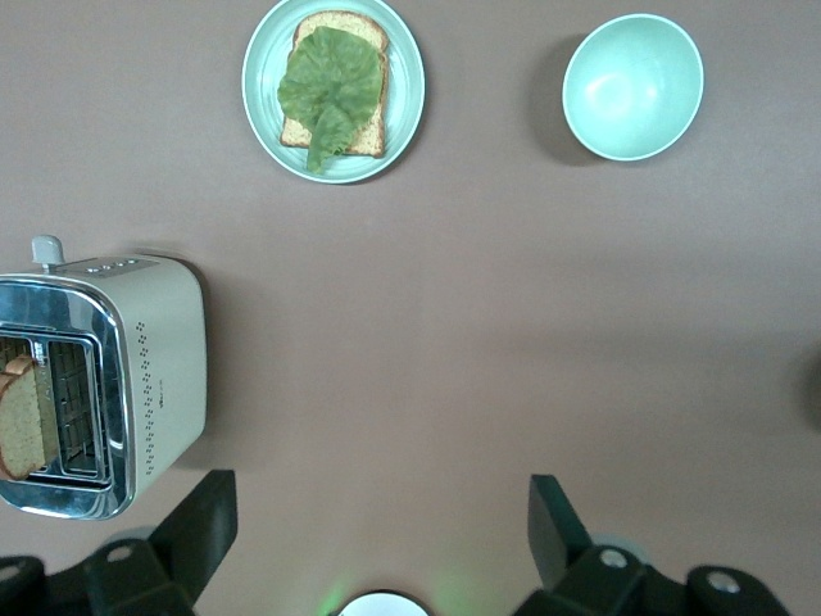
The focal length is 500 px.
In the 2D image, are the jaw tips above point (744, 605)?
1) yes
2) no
1) yes
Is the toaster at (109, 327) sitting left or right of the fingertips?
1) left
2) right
1) left
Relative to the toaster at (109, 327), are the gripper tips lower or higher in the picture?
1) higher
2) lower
2) lower
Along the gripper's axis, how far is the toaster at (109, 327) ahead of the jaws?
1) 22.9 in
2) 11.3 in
2) 11.3 in
